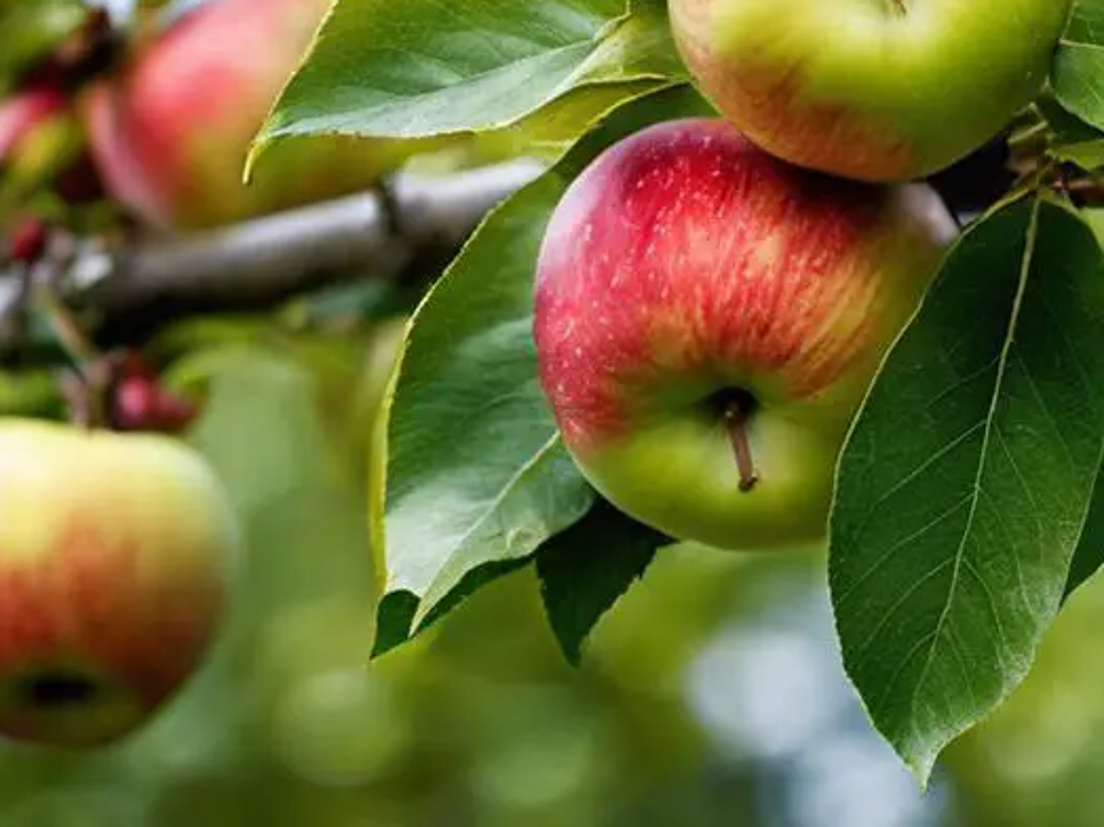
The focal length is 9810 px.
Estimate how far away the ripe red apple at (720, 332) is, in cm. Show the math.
Endpoints: (788, 163), (632, 520)
Physical span ≈ 6.3 cm
Span in the image = √((788 − 632)² + (520 − 163)²) = 390 px
Distance from the camera = focal length × physical span ÷ span in the image = 9810 × 6.3 ÷ 390 = 158.5 cm
